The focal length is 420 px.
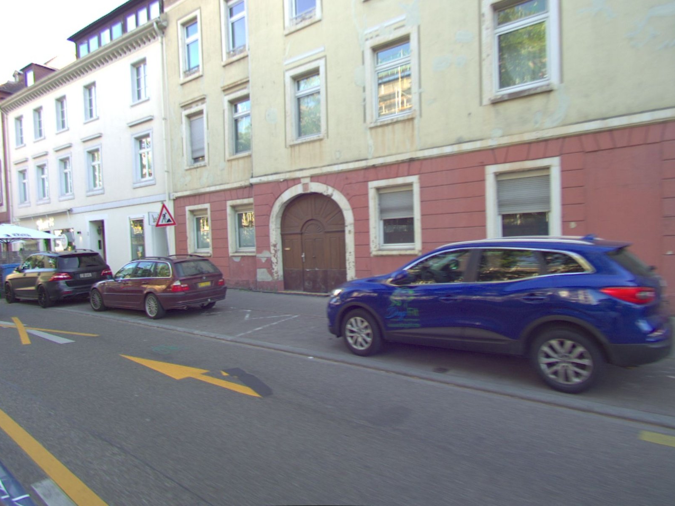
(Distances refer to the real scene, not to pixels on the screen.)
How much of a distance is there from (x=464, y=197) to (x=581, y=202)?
7.47ft

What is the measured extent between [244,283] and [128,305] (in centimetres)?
436

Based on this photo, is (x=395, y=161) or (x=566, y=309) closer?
(x=566, y=309)

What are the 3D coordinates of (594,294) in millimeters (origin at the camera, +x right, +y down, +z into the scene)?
(2567, 405, 4335)

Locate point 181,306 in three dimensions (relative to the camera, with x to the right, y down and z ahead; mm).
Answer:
(-3559, 1185, 9441)

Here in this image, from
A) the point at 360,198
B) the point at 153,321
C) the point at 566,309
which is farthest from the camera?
the point at 360,198

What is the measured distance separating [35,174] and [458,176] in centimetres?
2349

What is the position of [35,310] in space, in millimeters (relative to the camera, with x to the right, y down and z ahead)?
(-9131, 1703, 12349)

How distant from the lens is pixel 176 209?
16.4 metres

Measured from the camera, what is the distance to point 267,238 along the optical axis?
13256 mm

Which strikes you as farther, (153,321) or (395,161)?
(395,161)

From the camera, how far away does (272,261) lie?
13220 mm

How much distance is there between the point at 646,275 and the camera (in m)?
4.34

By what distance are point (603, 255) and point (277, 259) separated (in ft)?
32.2

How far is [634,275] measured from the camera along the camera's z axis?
4268 mm

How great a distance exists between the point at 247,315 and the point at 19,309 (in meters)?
8.34

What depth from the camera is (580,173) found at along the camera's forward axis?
836 cm

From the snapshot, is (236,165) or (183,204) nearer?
(236,165)

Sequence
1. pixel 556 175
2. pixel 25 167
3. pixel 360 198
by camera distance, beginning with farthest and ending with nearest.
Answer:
pixel 25 167
pixel 360 198
pixel 556 175

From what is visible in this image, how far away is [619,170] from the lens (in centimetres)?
801

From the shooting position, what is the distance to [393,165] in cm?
1062

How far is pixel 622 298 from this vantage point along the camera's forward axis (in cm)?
425

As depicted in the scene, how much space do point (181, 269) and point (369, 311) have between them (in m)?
5.49
